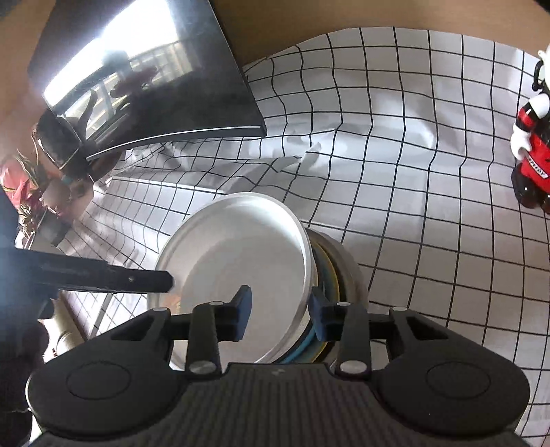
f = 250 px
Camera-to-pixel column 312, row 23 range? In mm, please. Reply in plain English.
Answer:
271 mm from the camera.
What's the camera depth reading for pixel column 168, row 38? In mm, please. Reply in plain English.
Answer:
Estimated at 235 mm.
Which lies at a shorter distance from the camera: pixel column 446, row 156 or pixel column 310, row 132? Reply in plain English.
Answer:
It's pixel column 446, row 156.
Which has the lower depth value, pixel column 93, row 252 or pixel column 451, row 305? Reply in plain English.
Answer:
Pixel column 451, row 305 is nearer.
Give me the range from the camera to pixel column 148, row 242. In mm, please. Reply in plain English.
Answer:
407 mm from the camera.
